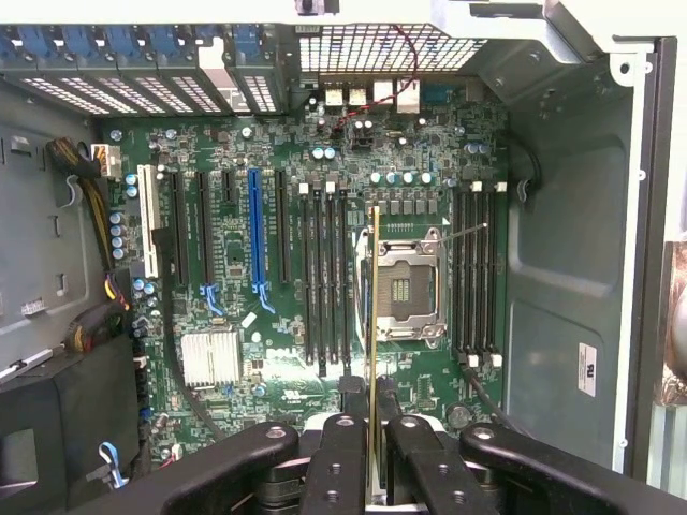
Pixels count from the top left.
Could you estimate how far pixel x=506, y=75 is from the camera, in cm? About 26.9 centimeters from the camera.
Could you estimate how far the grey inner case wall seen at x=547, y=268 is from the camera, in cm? I'd estimate 30.9 centimeters.
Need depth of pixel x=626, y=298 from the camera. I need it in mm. Estimated at 214 millimeters.
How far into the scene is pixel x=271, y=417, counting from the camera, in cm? It's about 36.4 centimeters away.
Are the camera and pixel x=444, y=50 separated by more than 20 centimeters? Yep
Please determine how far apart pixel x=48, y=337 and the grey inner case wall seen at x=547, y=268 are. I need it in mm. roughly 344 millimeters
